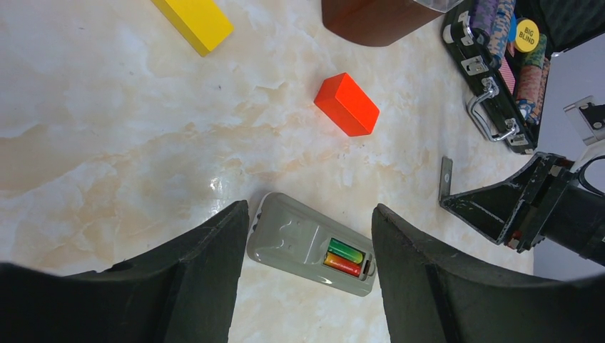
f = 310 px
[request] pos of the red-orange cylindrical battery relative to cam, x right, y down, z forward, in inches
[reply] 0.8, 2.7, 9.4
